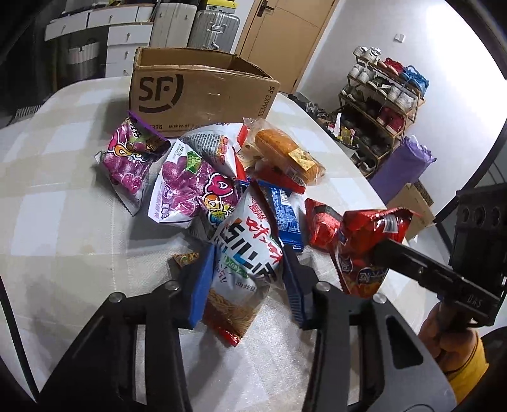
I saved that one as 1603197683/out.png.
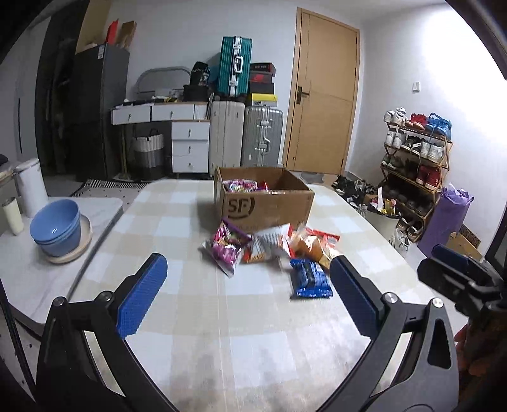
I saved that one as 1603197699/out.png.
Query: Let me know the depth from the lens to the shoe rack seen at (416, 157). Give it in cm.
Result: 150.9 cm
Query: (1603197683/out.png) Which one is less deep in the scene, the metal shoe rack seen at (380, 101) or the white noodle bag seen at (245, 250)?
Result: the white noodle bag
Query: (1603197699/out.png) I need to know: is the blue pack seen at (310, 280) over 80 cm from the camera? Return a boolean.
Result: false
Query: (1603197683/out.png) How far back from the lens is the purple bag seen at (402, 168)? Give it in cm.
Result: 133.4 cm
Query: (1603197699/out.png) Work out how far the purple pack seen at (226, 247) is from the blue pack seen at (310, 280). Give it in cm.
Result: 19.2 cm
